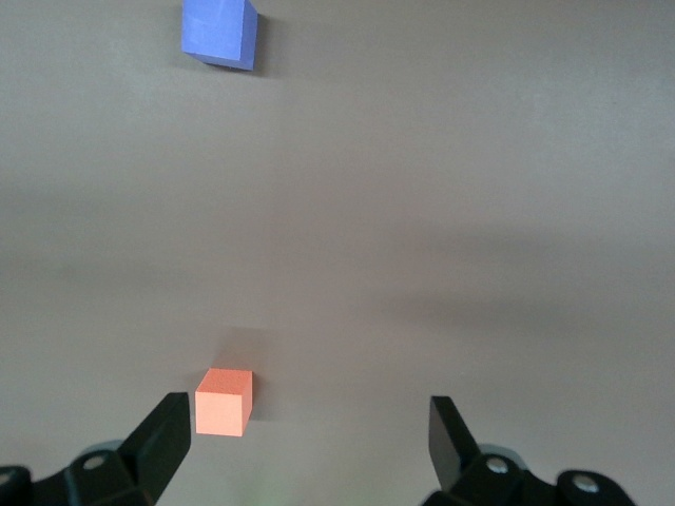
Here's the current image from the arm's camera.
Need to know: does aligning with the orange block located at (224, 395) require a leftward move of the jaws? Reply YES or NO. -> YES
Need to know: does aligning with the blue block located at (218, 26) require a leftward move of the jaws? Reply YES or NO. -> YES
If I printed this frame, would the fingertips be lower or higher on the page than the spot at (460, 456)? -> higher
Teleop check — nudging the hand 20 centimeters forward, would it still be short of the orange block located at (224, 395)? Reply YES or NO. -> YES
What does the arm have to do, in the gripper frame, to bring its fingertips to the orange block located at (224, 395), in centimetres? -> 13.3 centimeters left / 15.9 centimeters down / 33.7 centimeters forward
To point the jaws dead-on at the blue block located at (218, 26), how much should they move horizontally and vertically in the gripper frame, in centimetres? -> 10.7 centimeters left / 25.6 centimeters up
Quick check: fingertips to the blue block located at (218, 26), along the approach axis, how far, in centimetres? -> ~26.9 centimeters
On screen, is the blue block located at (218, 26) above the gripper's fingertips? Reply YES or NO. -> YES
